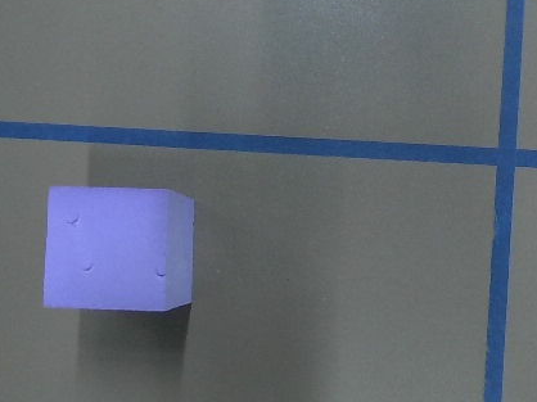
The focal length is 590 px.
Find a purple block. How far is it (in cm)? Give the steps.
Position in the image: (120, 243)
Edge pixels: (117, 308), (120, 187)
Size in the image = √((120 - 117)² + (308 - 187)²) = 121 px
True size ≈ 6.0 cm
Depth = focal length × true size / size in the image = 590 × 6.0 / 121 = 29.3 cm
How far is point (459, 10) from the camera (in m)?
0.347
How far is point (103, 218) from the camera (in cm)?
29.4
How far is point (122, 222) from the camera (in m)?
0.293
